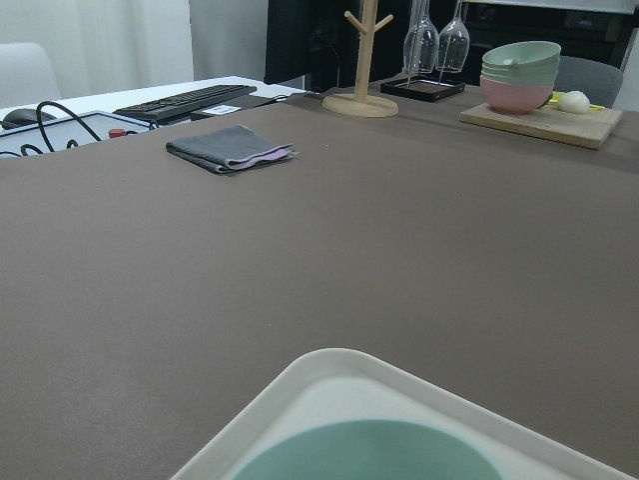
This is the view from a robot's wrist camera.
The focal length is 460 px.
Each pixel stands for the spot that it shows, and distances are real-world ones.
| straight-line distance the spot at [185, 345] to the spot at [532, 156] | 60 cm. |
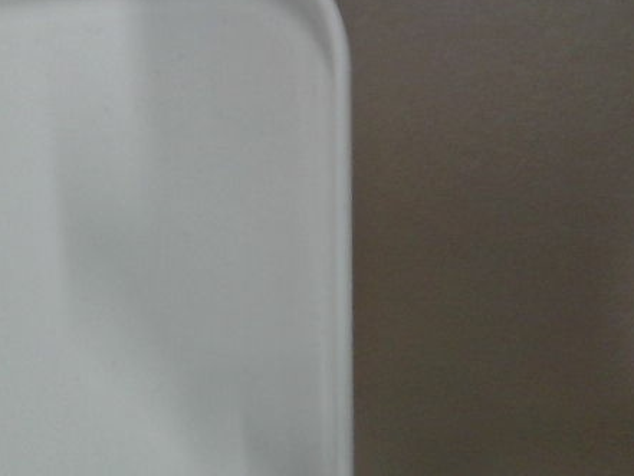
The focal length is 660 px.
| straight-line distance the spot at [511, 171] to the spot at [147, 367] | 14 cm. |
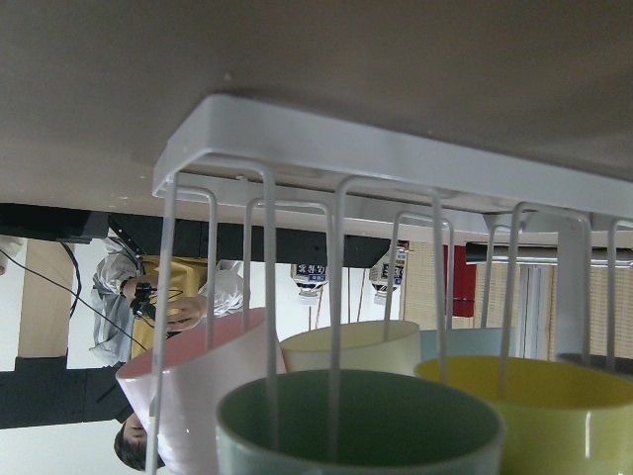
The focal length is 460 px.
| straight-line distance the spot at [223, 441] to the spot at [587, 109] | 12 cm. |
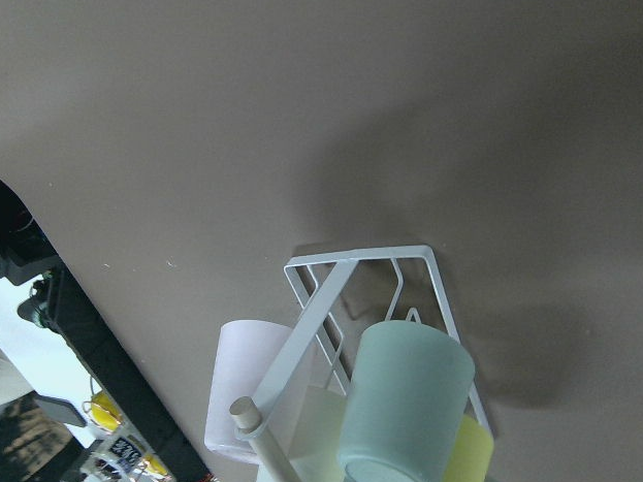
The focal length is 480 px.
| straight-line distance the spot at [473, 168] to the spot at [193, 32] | 22 cm. |
